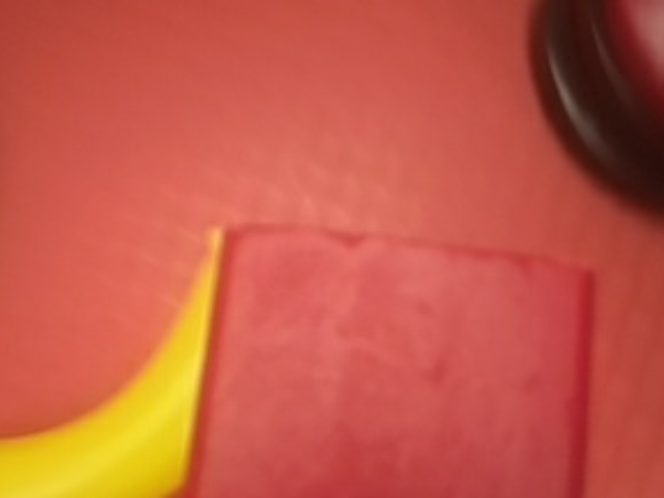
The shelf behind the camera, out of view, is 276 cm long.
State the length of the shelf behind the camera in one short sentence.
The shelf is 276 cm long.

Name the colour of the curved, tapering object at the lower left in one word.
Yellow

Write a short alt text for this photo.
Blurry close-up of red, yellow and dark objects against a reddish background.

If I drew a straight line from the point @ (88,455) to pixel (28,323), how long would it be? Give it in cm. Answer in JSON.
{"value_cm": 4.1}

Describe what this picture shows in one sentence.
A blurry close-up shows a flat-sided red object beside a curved yellow shape on a reddish surface, with part of a rounded dark object in the top right corner.

